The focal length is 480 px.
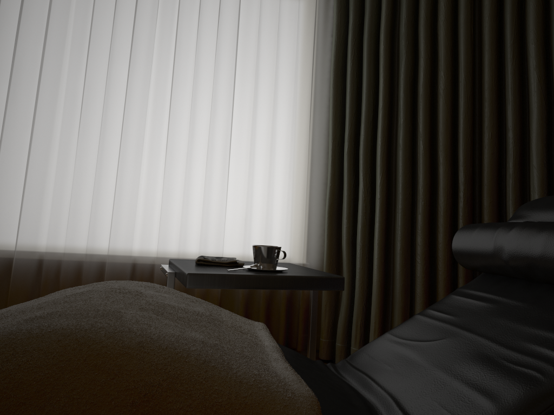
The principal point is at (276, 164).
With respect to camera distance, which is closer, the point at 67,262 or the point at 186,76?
the point at 67,262

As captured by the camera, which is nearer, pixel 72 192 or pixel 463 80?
pixel 463 80

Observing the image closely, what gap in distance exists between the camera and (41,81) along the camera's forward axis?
7.92 ft

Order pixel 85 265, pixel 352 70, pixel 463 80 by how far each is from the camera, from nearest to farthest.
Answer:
pixel 463 80 → pixel 85 265 → pixel 352 70

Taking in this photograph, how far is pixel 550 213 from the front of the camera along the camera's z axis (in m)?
1.22

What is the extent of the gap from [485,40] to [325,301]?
1.47 metres

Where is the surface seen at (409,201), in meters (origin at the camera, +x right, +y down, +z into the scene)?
(0.62, 0.18, 2.24)

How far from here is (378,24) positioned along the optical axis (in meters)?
2.51

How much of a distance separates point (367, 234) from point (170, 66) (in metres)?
1.35

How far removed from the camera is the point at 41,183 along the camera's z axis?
2358mm

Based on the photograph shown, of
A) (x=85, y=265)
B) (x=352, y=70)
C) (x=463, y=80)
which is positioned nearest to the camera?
(x=463, y=80)

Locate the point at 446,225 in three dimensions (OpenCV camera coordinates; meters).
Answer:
(0.76, 0.27, 2.14)

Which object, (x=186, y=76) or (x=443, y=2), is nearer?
(x=443, y=2)

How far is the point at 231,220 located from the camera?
2.53m

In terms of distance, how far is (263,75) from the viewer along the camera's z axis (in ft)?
8.68

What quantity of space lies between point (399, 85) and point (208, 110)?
1004 millimetres

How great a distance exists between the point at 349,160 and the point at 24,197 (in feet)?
5.29

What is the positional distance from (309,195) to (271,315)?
661 millimetres

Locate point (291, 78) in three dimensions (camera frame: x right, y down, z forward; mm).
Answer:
(83, -480, 2665)

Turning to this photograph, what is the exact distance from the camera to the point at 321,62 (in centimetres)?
269

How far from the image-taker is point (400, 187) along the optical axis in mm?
2258

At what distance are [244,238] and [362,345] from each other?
78 centimetres

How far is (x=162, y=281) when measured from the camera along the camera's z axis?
7.88 ft
